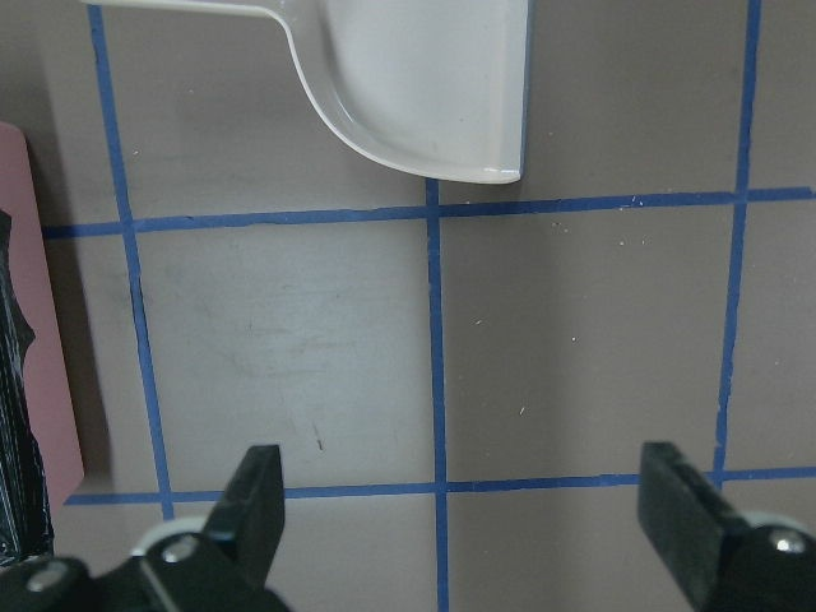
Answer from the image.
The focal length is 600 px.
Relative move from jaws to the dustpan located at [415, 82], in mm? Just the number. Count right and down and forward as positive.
(-21, -141, 316)

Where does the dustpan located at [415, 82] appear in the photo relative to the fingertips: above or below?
above

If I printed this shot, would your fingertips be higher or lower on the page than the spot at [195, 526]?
higher

